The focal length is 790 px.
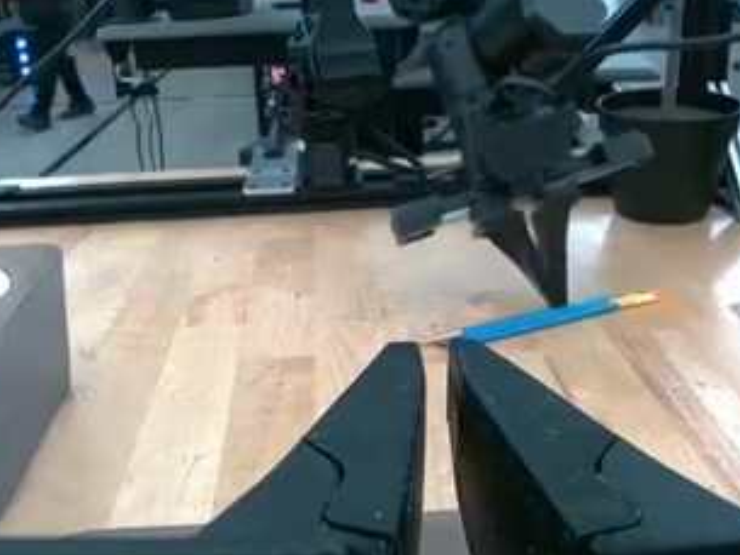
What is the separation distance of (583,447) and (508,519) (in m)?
0.012

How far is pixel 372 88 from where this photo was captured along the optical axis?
730 mm

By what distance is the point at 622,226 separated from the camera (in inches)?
27.07

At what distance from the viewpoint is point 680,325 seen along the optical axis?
51.7cm

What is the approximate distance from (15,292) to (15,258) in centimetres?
2.0

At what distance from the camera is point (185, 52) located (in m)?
1.105

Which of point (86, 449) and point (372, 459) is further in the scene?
point (86, 449)

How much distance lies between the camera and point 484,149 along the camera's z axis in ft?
1.587

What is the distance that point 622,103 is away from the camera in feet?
2.394

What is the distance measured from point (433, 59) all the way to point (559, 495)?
0.488 meters

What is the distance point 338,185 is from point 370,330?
276 mm

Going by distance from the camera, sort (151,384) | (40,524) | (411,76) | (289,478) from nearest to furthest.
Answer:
(289,478), (40,524), (151,384), (411,76)

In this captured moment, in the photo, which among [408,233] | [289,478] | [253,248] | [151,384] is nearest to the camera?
[289,478]

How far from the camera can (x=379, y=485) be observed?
0.066m

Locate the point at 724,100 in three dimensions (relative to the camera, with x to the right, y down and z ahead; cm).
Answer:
(31.6, -15.9, 69.7)

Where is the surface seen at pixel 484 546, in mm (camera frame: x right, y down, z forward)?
(13, 30, 90)

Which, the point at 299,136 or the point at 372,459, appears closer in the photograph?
the point at 372,459

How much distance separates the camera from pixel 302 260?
0.641 metres

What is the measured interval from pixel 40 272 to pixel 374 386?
0.411m

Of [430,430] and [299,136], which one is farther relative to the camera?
[299,136]

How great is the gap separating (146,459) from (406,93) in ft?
2.485

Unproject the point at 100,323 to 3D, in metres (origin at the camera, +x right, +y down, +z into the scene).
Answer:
(-0.189, 0.032, 0.549)

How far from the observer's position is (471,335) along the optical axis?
1.682 ft
